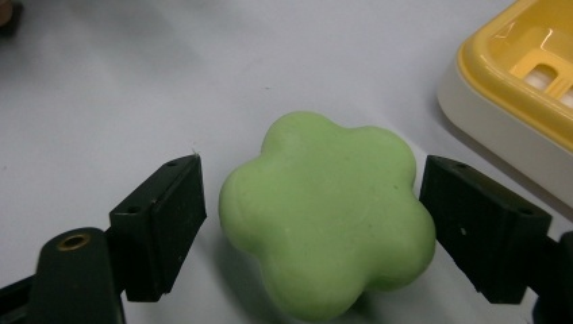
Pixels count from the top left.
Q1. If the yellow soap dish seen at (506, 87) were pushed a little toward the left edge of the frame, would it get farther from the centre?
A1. no

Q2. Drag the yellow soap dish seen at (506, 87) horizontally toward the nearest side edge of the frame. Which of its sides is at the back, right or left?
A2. left

